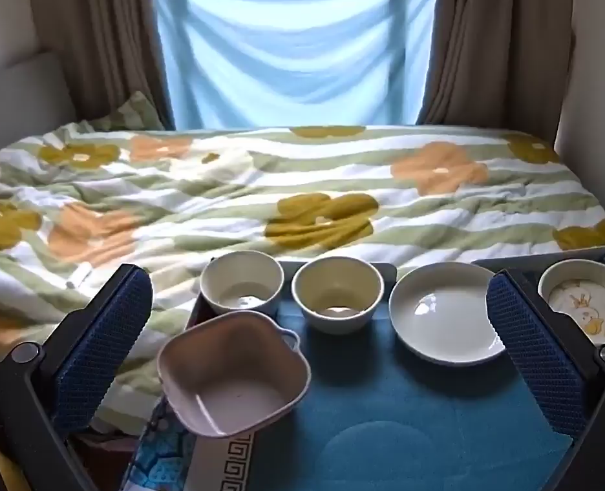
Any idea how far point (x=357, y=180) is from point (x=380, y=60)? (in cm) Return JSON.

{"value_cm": 67.8}

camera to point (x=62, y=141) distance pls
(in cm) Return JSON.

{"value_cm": 126.9}

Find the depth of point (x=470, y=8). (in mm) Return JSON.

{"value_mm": 1118}

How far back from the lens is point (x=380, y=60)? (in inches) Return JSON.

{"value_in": 58.1}

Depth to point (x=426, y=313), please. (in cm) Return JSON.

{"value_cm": 52.2}

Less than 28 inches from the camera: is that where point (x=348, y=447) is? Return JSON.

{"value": true}

